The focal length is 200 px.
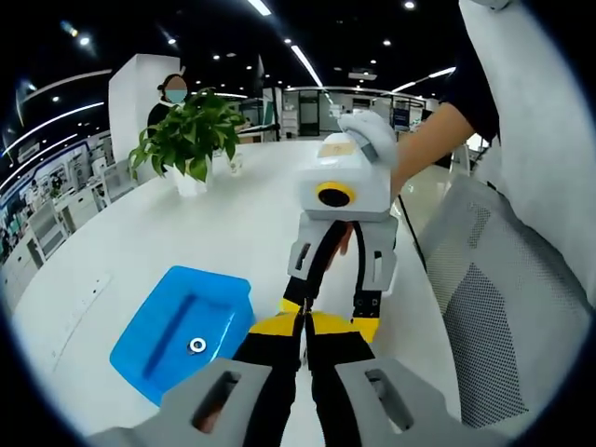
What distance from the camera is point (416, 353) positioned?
6.22 inches

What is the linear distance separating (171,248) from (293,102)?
19.955 ft

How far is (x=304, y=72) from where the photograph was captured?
419.1cm

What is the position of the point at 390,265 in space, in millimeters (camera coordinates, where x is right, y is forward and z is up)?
(72, 147, -34)

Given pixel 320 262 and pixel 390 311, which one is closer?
pixel 320 262

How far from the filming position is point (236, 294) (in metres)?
0.215

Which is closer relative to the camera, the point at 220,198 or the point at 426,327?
the point at 426,327

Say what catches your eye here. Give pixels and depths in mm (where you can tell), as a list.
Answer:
- mesh chair (503, 308)
- table (234, 224): 413 mm
- potted plant (184, 140): 437 mm

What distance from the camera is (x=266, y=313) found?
22.5 centimetres

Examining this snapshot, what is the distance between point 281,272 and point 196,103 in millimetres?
563

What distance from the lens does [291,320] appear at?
0.100 meters

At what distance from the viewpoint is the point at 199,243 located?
1.160ft

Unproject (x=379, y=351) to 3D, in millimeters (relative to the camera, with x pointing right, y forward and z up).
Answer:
(84, 170, -139)

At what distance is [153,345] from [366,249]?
267 millimetres

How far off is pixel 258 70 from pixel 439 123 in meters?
1.917

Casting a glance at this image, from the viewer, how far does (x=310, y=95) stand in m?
4.945

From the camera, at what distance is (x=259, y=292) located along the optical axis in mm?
254

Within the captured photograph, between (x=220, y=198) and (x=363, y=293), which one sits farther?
(x=220, y=198)
